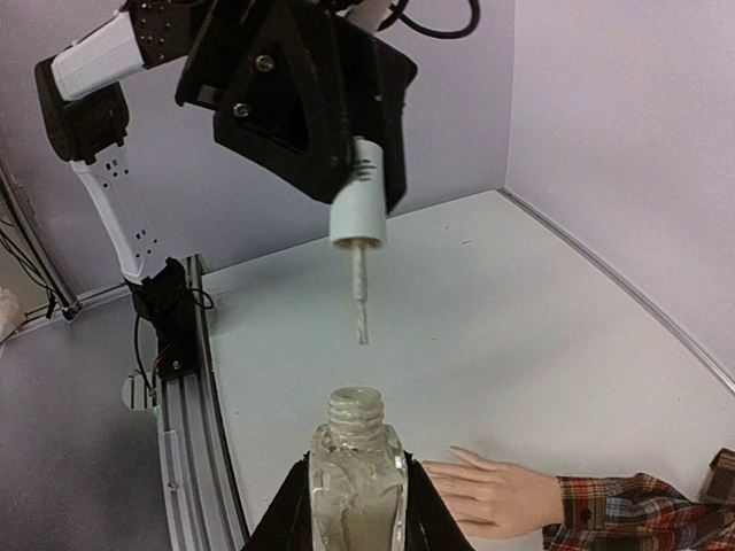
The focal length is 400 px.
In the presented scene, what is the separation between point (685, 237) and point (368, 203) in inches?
26.37

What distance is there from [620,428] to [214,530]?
1.731ft

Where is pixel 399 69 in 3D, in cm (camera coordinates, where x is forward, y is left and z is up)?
(15.0, -1.7, 8.7)

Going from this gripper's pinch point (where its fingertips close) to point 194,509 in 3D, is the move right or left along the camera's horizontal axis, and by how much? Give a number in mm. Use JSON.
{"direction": "left", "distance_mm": 200}

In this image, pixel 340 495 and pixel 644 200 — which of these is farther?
pixel 644 200

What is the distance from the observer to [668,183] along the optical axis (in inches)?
19.85

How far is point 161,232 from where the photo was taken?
704 millimetres

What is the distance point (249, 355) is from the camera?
59.1 centimetres

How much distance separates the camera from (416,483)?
79mm

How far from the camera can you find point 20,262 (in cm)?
58.7

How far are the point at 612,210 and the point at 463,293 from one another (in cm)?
34.8

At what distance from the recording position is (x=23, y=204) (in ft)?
1.79

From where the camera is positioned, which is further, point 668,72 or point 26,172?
point 26,172

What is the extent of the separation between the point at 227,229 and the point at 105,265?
275 mm

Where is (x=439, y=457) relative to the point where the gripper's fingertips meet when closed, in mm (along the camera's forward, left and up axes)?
(344, -95, -168)

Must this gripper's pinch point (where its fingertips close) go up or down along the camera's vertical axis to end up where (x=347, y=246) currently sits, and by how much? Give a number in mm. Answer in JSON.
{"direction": "up", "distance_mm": 60}

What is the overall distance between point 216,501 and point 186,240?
0.51 meters

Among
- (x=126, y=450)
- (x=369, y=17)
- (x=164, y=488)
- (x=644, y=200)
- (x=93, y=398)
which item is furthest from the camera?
(x=644, y=200)

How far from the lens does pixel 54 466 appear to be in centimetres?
42.7

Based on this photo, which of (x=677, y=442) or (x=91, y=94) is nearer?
(x=91, y=94)

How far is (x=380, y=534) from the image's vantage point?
2.71 inches

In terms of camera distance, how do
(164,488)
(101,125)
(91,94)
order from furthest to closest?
1. (164,488)
2. (101,125)
3. (91,94)

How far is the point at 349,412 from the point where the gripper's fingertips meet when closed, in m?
0.03

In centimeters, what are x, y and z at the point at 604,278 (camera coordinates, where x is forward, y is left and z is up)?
(64.6, -46.1, -0.4)

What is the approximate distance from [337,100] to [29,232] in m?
0.77

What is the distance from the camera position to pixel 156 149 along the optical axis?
613 mm

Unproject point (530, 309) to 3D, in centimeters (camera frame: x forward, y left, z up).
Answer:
(61.2, -28.2, -5.4)
